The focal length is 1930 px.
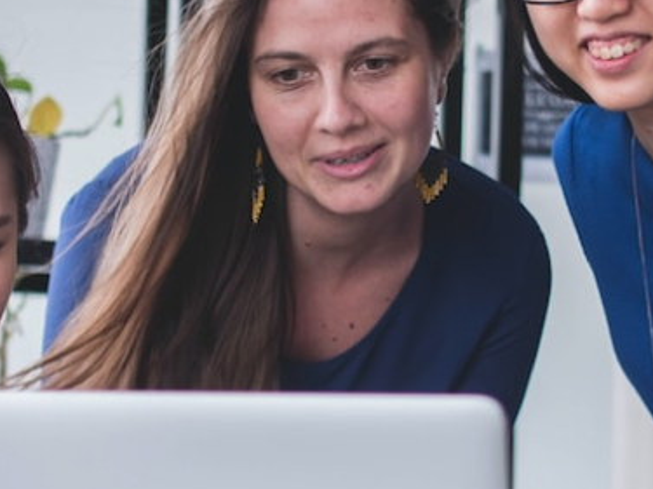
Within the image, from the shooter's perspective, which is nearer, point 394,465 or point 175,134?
point 394,465

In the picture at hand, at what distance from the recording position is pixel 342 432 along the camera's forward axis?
1.06m

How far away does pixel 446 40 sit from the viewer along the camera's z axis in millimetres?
2009

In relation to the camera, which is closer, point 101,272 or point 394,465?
point 394,465

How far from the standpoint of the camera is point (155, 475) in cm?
108

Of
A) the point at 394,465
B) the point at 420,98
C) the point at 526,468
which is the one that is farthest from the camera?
the point at 526,468

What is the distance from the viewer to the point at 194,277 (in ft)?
6.58

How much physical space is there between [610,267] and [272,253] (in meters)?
0.36

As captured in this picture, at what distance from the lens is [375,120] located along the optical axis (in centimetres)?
188

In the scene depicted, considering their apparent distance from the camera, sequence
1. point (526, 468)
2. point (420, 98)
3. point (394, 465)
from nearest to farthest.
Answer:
point (394, 465), point (420, 98), point (526, 468)

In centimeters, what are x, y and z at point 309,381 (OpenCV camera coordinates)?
(-2, 15, 205)

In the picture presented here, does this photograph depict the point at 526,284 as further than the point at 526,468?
No

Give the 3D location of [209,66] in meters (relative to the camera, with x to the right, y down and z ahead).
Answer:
(-0.11, -0.18, 1.92)

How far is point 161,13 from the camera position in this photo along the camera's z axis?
3.24 meters

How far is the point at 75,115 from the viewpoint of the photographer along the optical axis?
3353mm

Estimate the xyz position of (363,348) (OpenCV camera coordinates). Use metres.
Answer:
(0.04, 0.11, 2.03)

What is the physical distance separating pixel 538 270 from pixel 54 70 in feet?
4.85

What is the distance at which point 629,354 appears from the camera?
202cm

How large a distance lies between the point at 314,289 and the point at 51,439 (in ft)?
3.24

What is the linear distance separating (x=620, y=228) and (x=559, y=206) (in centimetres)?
143

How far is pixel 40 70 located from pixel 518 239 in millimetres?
1475

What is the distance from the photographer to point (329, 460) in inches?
41.6

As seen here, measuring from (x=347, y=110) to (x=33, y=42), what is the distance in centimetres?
160
